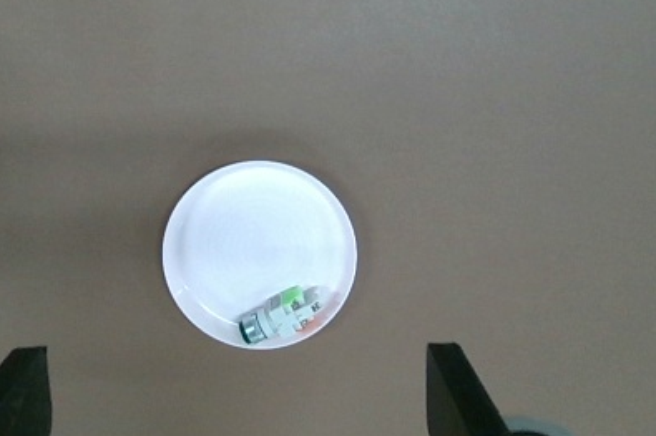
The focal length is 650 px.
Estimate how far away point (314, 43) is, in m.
0.60
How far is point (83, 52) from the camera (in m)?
0.61
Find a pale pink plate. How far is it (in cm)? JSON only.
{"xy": [244, 239], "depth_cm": 62.2}
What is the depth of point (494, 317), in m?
0.63
